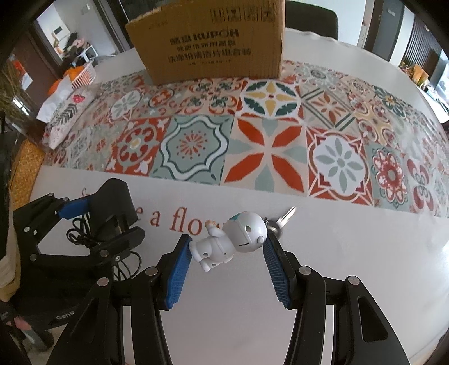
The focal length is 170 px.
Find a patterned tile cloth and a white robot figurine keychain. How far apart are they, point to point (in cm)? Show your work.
Patterned tile cloth: at (317, 132), depth ≈ 18.7 cm
White robot figurine keychain: at (244, 233), depth ≈ 9.9 cm
Offset in the image plane ≈ 14.4 cm
Depth offset = 18.7 − 9.9 = 8.8 cm
Distance = √(offset in the image plane² + depth offset²) = √(14.4² + 8.8²) = 16.9 cm
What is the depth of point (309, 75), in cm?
23.1
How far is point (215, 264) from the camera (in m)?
0.11
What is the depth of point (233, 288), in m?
0.14
